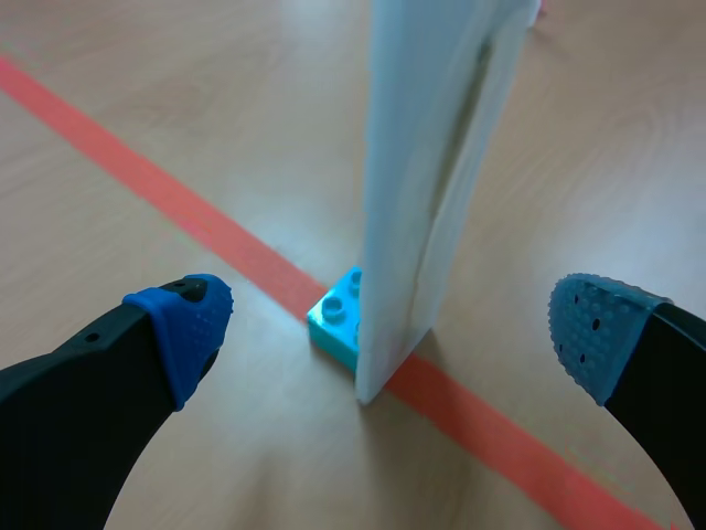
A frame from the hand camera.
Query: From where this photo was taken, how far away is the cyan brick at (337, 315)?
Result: 15.7cm
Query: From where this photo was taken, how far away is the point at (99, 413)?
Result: 7.5cm
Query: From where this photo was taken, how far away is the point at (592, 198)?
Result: 21.9cm
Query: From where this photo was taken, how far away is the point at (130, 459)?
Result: 8.4cm
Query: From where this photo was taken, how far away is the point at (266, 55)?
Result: 27.7cm
